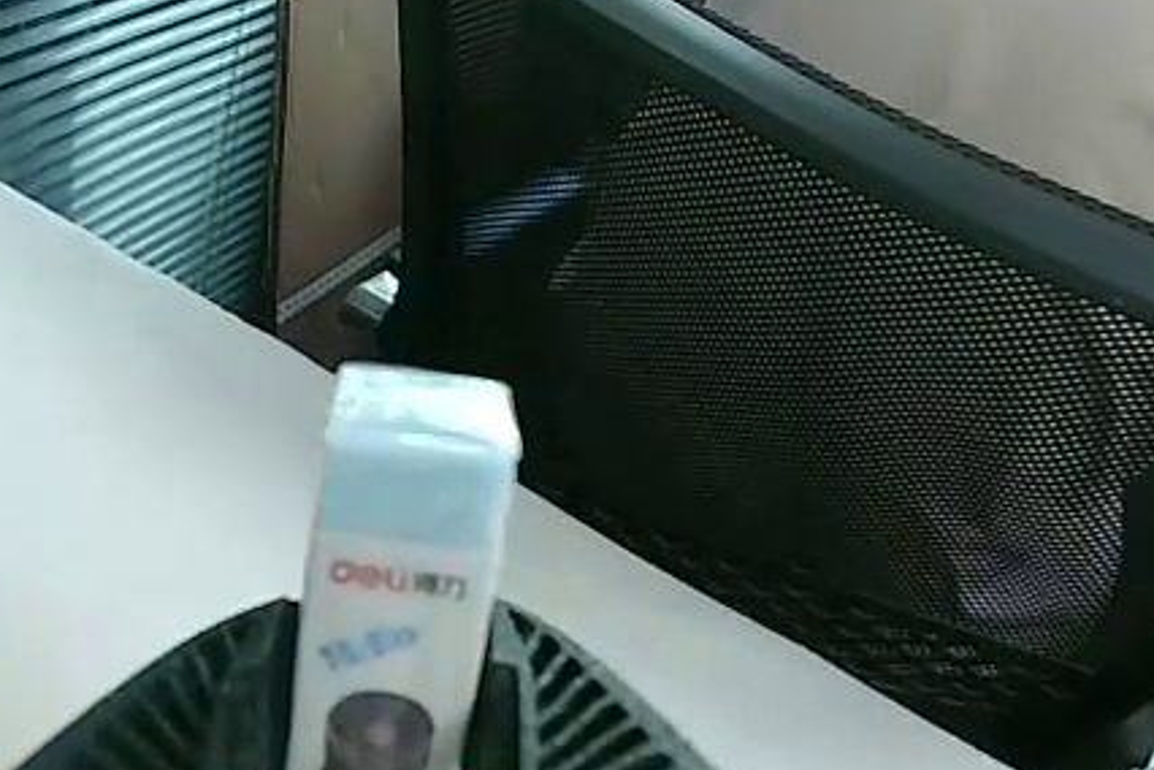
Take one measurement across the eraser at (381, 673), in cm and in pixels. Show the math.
Actual size ≈ 1.8 cm
Edge pixels: (296, 661), (475, 687)
Size in pixels = sqrt((475 - 296)^2 + (687 - 661)^2) = 181 px
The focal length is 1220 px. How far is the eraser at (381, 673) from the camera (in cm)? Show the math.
Distance = focal length * actual size / size in pixels = 1220 * 1.8 / 181 = 12.1 cm
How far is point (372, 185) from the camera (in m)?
1.351
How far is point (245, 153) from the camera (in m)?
1.243
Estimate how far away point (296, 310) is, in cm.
135.0
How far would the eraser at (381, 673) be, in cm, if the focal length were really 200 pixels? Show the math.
Distance = focal length * actual size / size in pixels = 200 * 1.8 / 181 = 2.0 cm
